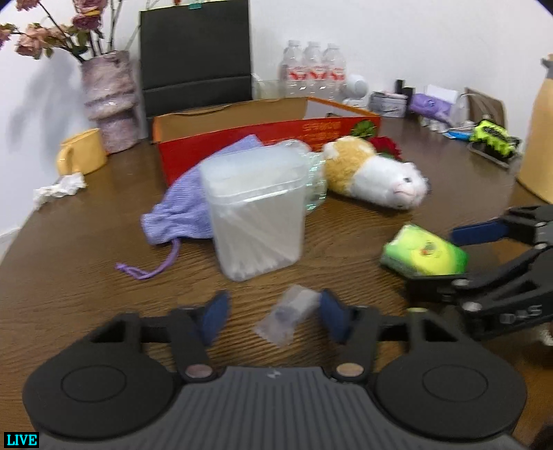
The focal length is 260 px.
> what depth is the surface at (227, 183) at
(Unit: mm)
142
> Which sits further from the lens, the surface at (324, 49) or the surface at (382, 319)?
surface at (324, 49)
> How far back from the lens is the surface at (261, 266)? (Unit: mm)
182
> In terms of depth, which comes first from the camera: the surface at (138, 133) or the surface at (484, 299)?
surface at (484, 299)
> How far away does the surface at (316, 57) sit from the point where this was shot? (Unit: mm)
597
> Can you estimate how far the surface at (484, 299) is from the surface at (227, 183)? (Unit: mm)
154
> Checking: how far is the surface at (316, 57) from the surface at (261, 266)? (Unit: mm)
673
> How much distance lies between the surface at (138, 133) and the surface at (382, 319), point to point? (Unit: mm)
650
